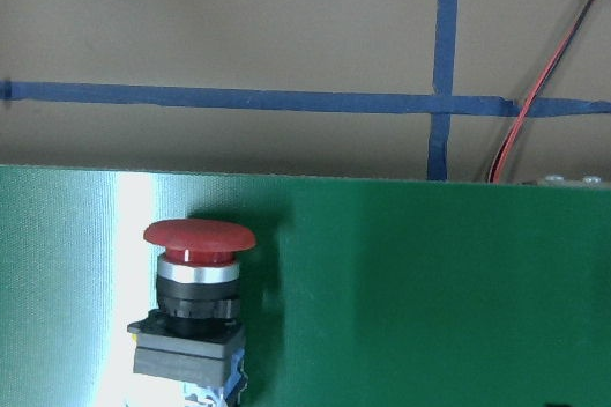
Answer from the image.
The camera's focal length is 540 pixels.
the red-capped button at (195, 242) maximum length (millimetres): 39
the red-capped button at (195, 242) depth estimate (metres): 0.193
